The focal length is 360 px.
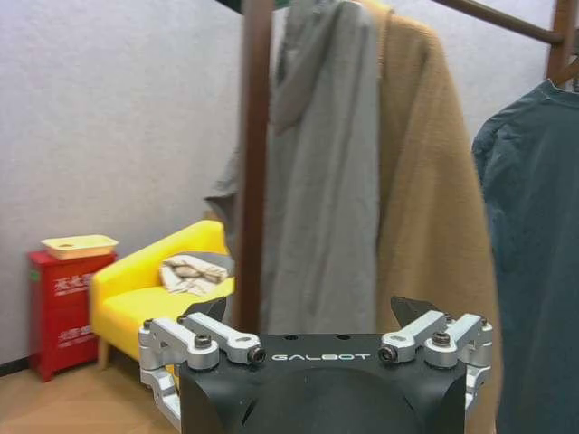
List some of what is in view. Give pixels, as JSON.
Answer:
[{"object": "rack post", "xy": [254, 135]}]

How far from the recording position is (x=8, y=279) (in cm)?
159.6

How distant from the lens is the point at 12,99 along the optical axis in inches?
59.63

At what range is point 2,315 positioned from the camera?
1619mm

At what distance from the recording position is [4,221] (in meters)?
1.57

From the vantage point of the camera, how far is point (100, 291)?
156.3 cm

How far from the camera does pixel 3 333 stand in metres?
1.63
